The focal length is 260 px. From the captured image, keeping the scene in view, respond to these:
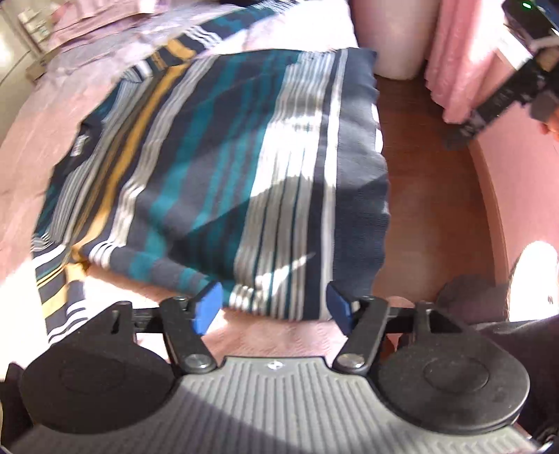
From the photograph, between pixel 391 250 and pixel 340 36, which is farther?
pixel 391 250

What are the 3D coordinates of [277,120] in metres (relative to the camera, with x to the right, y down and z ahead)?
(0.004, -0.132, 0.298)

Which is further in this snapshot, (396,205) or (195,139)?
(396,205)

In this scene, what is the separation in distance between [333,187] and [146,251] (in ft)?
0.68

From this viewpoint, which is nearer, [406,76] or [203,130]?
[203,130]

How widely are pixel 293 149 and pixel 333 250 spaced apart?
120 mm

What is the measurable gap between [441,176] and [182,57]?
90.3 cm

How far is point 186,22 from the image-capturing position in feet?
1.92

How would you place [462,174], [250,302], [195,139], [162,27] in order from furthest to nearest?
1. [462,174]
2. [162,27]
3. [195,139]
4. [250,302]

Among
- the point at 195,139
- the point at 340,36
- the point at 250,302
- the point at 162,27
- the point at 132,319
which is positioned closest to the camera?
the point at 132,319

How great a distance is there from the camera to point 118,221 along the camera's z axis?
0.29 m

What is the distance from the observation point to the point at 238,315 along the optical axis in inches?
8.75

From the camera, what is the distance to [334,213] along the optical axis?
0.23 m

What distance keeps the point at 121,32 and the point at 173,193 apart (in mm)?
993

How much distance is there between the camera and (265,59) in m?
0.36

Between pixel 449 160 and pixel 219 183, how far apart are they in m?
0.94

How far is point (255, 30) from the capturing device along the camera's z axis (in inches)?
18.50

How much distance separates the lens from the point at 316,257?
0.22 m

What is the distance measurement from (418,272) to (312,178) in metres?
0.64

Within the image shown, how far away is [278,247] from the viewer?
0.23 meters

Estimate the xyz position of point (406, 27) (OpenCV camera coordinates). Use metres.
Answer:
(0.552, -0.844, 0.742)

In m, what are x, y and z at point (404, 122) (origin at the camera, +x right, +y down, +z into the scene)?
(0.529, -0.437, 0.908)

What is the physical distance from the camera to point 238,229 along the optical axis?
24.2cm
